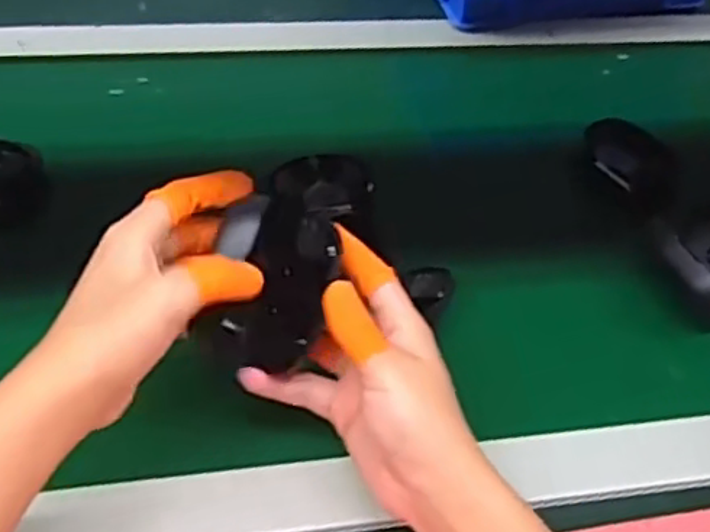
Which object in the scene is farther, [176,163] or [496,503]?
[176,163]

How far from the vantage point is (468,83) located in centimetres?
80.1

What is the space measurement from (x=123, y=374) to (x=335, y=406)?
0.437 feet

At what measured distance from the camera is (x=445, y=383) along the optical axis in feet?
1.44

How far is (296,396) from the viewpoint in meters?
0.48

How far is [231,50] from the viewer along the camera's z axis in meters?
0.77

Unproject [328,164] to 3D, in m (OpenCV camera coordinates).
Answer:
(-0.020, -0.079, 0.647)

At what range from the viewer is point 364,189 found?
636mm

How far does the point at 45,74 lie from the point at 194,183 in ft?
1.16

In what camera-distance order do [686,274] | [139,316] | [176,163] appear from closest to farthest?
[139,316], [686,274], [176,163]

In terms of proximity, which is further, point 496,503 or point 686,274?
point 686,274

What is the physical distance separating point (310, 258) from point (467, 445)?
0.13m

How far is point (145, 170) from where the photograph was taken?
663 mm

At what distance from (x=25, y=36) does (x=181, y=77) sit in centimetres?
14.0

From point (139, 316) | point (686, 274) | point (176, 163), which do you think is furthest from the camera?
point (176, 163)

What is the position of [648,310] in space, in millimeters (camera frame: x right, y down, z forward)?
(212, 31, 608)

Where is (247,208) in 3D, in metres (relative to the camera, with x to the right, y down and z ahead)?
(-0.055, -0.031, 0.444)

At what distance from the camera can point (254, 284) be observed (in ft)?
1.40

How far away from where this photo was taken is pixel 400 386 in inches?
16.81

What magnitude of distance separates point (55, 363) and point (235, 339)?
130 mm

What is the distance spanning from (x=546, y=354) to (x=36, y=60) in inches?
19.61

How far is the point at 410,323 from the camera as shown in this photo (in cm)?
45.7
